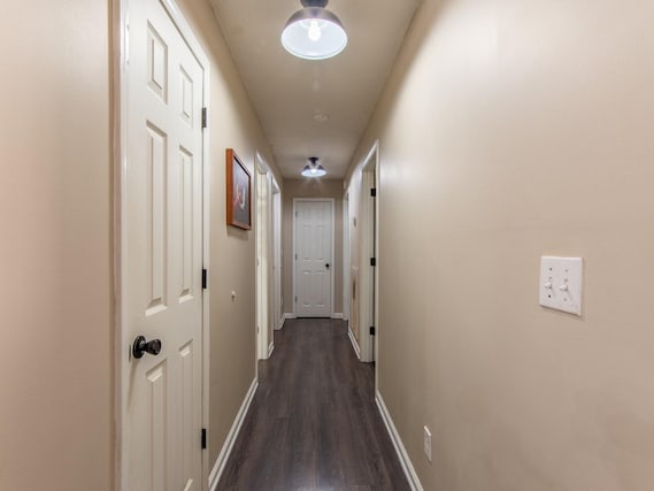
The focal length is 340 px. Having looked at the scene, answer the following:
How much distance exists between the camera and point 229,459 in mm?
1985

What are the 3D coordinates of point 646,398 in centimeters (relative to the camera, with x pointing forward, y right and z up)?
(56, 52, -25)

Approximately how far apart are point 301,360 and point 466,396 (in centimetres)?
275

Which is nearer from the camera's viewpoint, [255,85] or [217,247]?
[217,247]

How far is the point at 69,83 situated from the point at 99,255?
1.30 ft

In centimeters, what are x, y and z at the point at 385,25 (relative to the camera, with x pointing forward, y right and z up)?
(189, 32, 122)

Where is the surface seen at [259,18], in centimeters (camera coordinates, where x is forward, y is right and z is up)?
(182, -36, 122)

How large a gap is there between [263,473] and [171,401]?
934mm

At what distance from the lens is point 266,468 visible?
1922 millimetres

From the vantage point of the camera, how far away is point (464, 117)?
1222 millimetres

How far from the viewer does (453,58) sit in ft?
4.34

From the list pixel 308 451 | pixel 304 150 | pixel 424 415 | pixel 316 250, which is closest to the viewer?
pixel 424 415

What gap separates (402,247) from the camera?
2.07 metres

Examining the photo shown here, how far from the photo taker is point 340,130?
352 centimetres

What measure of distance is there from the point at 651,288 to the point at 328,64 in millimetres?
2217

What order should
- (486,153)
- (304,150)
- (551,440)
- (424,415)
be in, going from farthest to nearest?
(304,150) > (424,415) > (486,153) > (551,440)

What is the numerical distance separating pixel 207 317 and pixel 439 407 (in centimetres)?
113

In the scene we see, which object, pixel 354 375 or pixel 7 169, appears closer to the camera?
pixel 7 169

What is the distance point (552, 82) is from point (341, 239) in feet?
16.9

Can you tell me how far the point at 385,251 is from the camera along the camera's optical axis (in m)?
2.57

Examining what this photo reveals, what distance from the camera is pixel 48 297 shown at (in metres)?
0.68

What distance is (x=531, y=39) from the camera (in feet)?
2.77

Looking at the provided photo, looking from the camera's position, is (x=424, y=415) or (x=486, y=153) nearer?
(x=486, y=153)
